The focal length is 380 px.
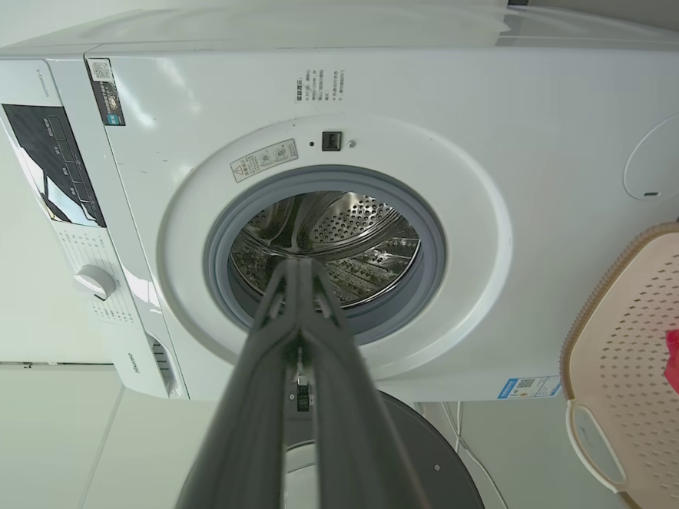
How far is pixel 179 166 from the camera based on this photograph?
16.17 inches

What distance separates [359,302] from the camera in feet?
2.357

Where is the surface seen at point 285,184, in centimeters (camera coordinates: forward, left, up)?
(45.6, 6.7, 8.6)

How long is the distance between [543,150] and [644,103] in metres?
0.107

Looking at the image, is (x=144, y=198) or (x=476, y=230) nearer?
(x=144, y=198)

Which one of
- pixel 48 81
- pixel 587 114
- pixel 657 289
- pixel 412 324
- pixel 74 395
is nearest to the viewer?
pixel 48 81

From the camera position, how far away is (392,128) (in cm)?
42.5

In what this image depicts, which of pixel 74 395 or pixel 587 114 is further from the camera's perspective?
pixel 74 395

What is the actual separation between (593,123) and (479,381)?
0.472m

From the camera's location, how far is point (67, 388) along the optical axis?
4.118 feet

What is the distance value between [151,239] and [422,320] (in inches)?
16.84

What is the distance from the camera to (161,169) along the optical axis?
1.346 feet

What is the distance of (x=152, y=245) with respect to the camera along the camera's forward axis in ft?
1.562

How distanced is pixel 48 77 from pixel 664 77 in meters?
0.628

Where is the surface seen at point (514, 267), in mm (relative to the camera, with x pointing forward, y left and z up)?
(549, -237, -17)

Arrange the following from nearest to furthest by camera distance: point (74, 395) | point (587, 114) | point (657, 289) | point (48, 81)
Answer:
point (48, 81)
point (587, 114)
point (657, 289)
point (74, 395)

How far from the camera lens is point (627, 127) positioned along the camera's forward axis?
439mm

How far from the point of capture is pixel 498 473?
42.19 inches

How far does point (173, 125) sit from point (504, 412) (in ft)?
3.437

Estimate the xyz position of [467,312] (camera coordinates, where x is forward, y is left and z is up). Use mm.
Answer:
(621, -197, -91)

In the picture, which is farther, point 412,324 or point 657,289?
point 412,324

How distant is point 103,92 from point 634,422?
2.470 ft

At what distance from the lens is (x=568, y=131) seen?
0.433 meters
